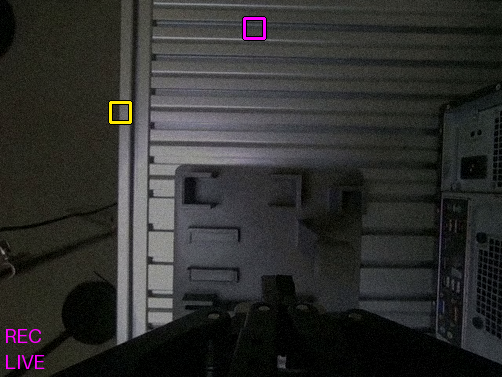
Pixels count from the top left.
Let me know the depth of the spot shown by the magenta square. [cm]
35.9 cm
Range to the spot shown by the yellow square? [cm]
36.2 cm
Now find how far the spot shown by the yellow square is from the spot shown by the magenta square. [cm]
18.5 cm
